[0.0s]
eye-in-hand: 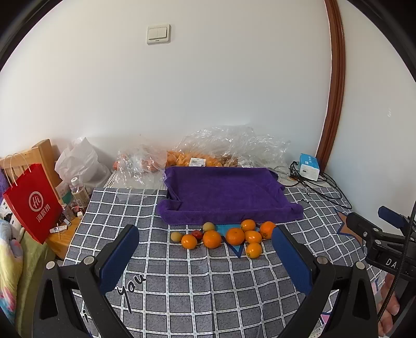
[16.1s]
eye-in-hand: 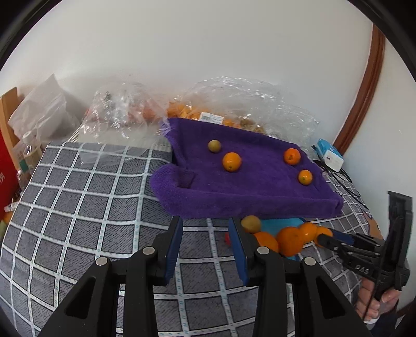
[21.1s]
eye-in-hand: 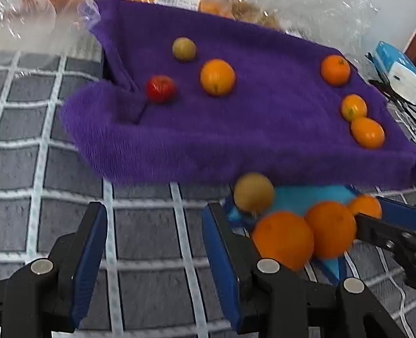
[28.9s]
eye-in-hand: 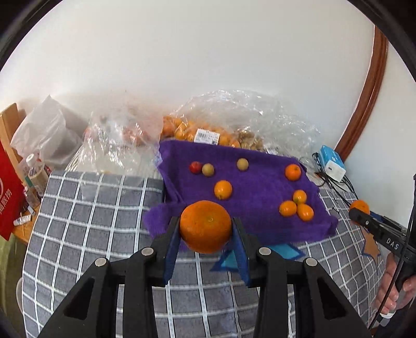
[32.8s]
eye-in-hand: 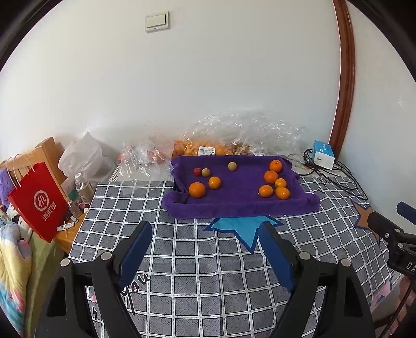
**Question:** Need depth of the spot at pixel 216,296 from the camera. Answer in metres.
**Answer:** 0.207 metres

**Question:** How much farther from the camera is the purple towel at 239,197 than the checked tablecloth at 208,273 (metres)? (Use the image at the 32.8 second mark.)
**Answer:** 0.144 metres

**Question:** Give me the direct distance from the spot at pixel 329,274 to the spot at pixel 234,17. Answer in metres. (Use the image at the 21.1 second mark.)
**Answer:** 0.344 metres

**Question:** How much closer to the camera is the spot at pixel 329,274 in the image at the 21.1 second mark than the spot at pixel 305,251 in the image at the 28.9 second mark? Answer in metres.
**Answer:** 0.044 metres

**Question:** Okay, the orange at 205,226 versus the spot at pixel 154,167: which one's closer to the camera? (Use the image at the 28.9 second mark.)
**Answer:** the orange at 205,226

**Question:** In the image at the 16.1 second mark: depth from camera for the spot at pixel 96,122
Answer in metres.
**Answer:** 0.230 metres

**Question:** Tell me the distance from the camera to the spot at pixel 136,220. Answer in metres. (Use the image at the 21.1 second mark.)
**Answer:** 0.166 metres

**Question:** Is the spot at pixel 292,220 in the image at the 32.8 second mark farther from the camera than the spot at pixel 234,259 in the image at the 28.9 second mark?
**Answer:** yes

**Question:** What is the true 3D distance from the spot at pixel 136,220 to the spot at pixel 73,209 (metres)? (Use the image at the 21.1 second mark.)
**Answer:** 0.036 metres

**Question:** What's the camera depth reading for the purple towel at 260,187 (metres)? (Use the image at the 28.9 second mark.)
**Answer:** 0.320 metres

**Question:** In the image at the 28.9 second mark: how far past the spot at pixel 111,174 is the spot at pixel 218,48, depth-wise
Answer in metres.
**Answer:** 0.058 metres

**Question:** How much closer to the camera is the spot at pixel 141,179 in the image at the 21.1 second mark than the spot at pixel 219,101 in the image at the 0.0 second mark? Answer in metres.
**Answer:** 0.385 metres

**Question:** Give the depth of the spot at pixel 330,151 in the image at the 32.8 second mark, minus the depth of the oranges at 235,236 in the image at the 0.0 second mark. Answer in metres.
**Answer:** 0.181 metres

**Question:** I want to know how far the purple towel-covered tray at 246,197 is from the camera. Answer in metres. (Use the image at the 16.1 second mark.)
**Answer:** 0.188 metres

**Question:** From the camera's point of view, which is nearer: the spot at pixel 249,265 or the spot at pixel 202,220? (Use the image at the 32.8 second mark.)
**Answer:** the spot at pixel 249,265

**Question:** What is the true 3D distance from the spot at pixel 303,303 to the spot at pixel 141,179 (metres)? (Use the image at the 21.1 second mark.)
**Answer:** 0.130 metres

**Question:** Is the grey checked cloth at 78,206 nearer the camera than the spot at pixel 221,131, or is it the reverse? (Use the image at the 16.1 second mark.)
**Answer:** the grey checked cloth at 78,206

